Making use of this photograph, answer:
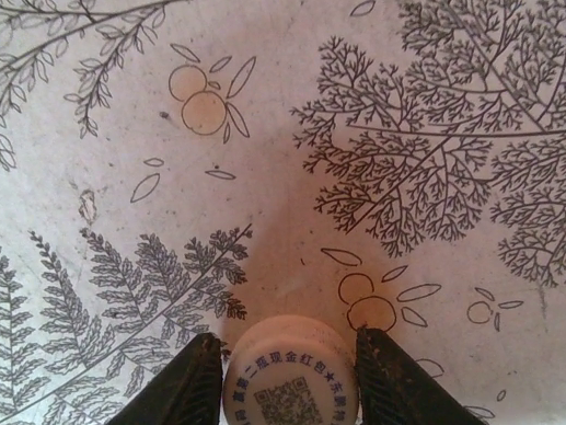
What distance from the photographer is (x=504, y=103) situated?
91 mm

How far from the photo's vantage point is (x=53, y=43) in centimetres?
9.5

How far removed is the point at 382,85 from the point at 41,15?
78 millimetres

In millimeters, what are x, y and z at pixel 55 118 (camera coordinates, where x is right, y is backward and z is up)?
(-52, -97, 22)

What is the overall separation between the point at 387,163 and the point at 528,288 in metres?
0.043

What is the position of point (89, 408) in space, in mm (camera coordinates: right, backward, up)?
(-49, -106, -49)

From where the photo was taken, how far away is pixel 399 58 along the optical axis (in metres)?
0.091

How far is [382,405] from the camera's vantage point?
7.7 cm

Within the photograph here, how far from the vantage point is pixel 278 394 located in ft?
0.294

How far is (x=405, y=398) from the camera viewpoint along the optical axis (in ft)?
0.209

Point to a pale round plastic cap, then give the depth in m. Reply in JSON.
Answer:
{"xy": [290, 403], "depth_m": 0.090}

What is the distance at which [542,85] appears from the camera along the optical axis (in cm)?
9.0

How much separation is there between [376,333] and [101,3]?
93 millimetres

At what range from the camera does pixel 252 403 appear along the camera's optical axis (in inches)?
3.55

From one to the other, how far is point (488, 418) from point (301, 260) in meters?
0.058

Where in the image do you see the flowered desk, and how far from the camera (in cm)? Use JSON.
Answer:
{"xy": [420, 75], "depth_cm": 9.1}
